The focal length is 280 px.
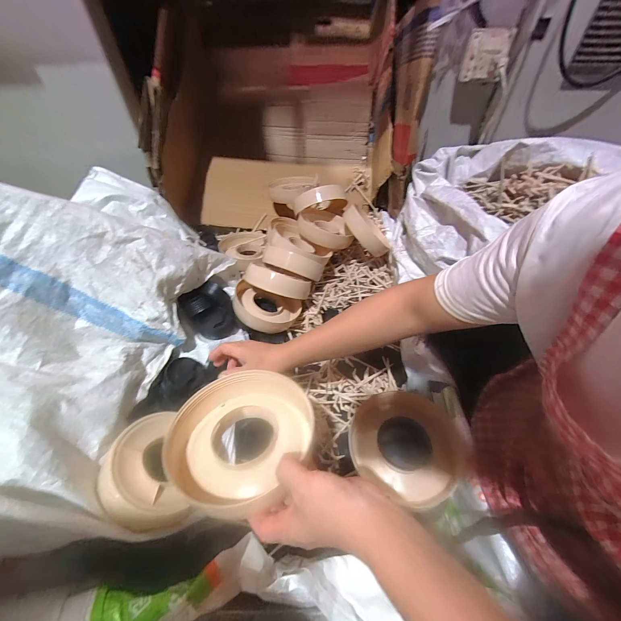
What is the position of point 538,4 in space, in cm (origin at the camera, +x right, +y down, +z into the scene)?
(42.1, -56.6, 52.1)

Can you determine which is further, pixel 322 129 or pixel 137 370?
pixel 322 129

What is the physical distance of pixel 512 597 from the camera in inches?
13.21

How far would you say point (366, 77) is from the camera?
0.965m

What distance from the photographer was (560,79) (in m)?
0.571

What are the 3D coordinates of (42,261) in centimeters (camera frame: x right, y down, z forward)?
(-42.5, -7.8, 44.6)

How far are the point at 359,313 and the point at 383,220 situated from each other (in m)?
0.572

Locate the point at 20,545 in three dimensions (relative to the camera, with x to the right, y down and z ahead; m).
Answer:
(-0.344, 0.279, 0.334)

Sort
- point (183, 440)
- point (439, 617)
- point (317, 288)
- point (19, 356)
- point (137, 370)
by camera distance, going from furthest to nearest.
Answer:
point (317, 288) > point (137, 370) > point (19, 356) > point (183, 440) > point (439, 617)

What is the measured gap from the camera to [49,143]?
0.850 m

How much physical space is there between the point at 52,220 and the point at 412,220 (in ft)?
2.249

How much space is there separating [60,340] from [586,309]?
25.74 inches

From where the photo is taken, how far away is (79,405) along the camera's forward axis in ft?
1.308

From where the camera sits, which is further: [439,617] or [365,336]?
[365,336]

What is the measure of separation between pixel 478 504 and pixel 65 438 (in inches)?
22.73

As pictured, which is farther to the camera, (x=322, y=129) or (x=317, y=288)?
(x=322, y=129)

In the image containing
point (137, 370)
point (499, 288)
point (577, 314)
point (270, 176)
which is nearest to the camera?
point (577, 314)

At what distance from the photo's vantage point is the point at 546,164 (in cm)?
58.2

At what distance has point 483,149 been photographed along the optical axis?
0.650 metres

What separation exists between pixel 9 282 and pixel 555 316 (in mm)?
682

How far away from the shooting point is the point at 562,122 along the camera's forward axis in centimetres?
62.2

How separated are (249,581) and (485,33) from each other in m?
0.993

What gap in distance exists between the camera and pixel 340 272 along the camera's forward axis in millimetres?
806
